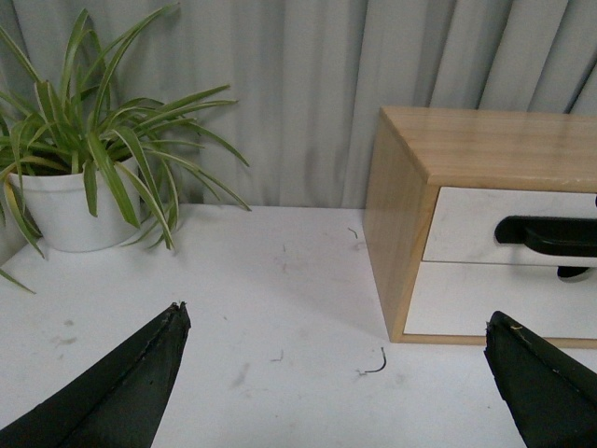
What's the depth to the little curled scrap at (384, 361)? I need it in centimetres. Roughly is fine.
Maybe 41cm.

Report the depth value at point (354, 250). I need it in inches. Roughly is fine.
Roughly 23in.

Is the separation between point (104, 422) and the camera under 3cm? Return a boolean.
False

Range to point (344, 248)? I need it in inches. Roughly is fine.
Looks like 24in.

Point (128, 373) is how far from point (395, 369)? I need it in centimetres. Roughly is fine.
approx 37cm

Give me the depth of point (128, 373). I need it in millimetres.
73mm from the camera.

